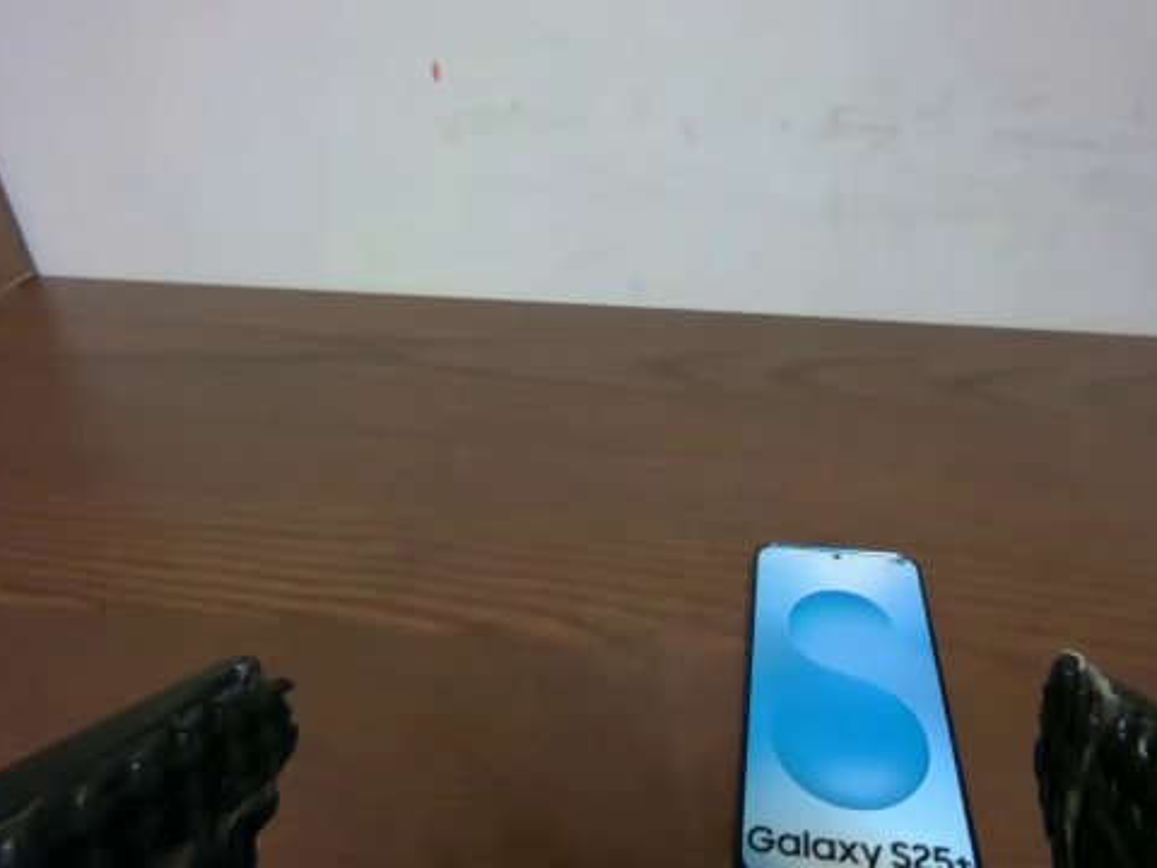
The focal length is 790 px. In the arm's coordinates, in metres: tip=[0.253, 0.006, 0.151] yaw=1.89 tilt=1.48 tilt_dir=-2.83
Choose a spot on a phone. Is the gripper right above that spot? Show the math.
Phone: pixel (849, 758)
Where the gripper would land: below the picture
Error right in the picture ≈ 0.067 m
Error up in the picture ≈ 0.110 m
Picture right, in the arm's axes = (cos(yaw), sin(yaw)) = (cos(1.89), sin(1.89)) = (-0.314, 0.949)
Picture up, in the arm's axes = (-sin(yaw), cos(yaw)) = (-0.949, -0.314)
Move = error right · picture right + error up · picture up = 0.067 · (-0.314, 0.949) + 0.110 · (-0.949, -0.314) = (-0.125, 0.029) m
New position = tip + move = (0.253, 0.006) + (-0.125, 0.029) = (0.128, 0.035) m
Distance to move = √((-0.125)² + 0.029²) = 0.128 m
Lined up (within 0.02 m)? 0.128 ≥ 0.02, so no
